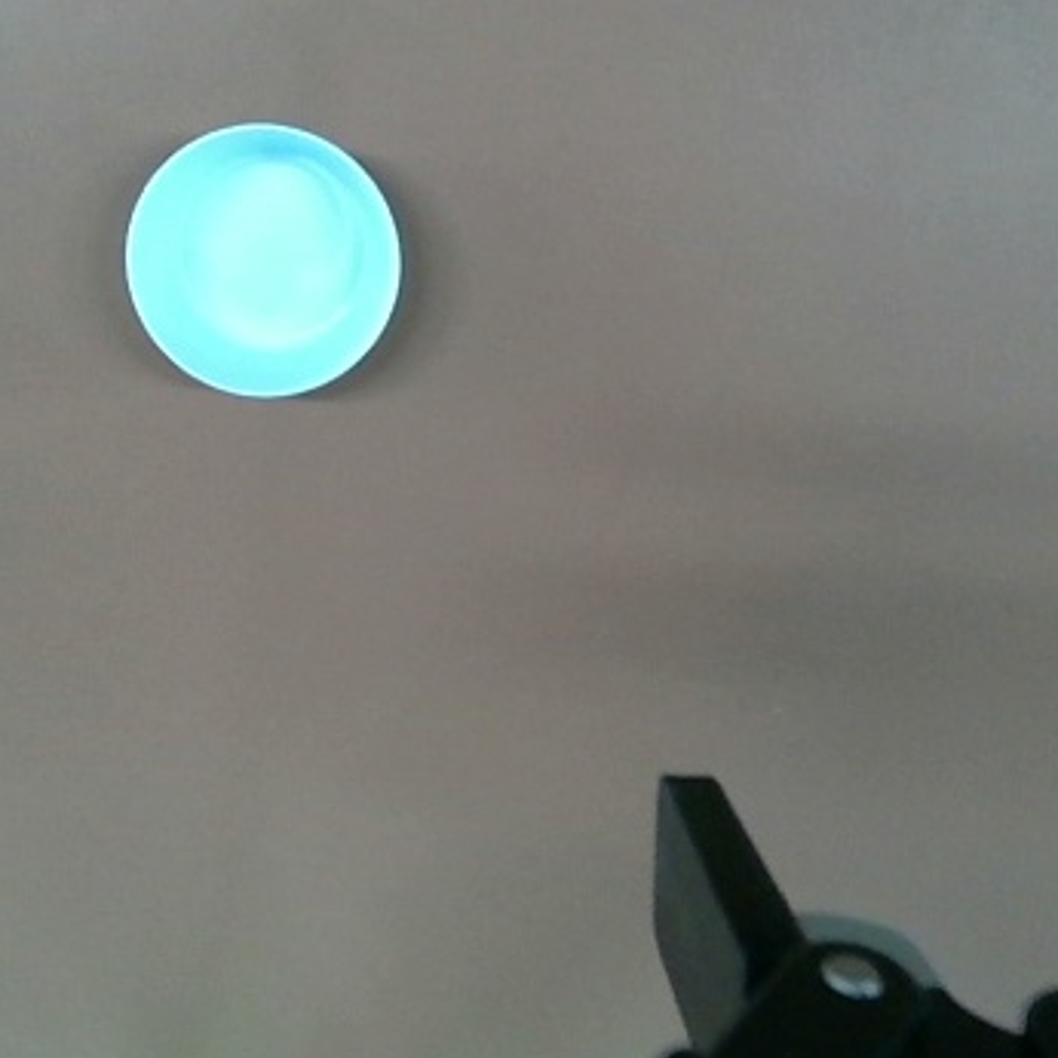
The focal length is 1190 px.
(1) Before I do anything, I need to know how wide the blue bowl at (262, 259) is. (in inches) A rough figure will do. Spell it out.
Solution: five inches
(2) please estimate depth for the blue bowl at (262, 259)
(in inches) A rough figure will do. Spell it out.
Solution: twenty-two inches
